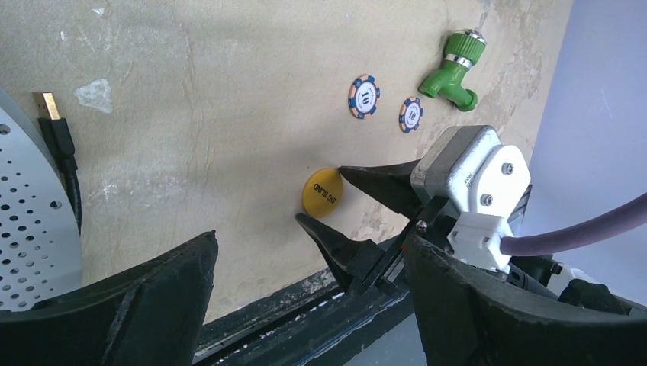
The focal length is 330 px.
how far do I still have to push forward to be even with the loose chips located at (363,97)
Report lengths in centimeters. 18 cm along the approach axis.
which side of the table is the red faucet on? The faucet is green, not red, and it's at the upper right.
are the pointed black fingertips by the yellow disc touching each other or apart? apart
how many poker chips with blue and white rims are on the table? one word two
